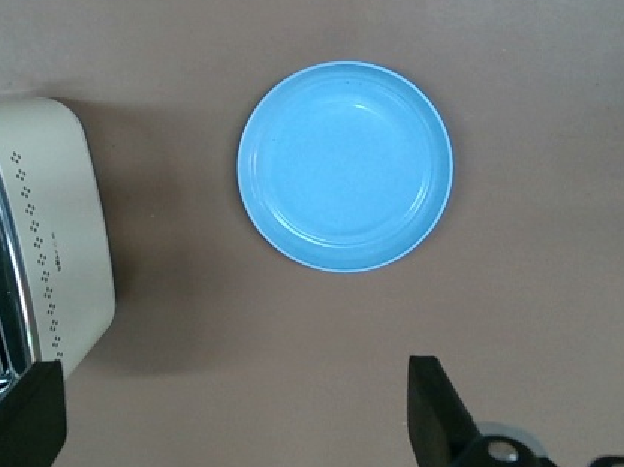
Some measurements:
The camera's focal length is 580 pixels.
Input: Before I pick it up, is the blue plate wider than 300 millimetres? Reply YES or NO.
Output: NO
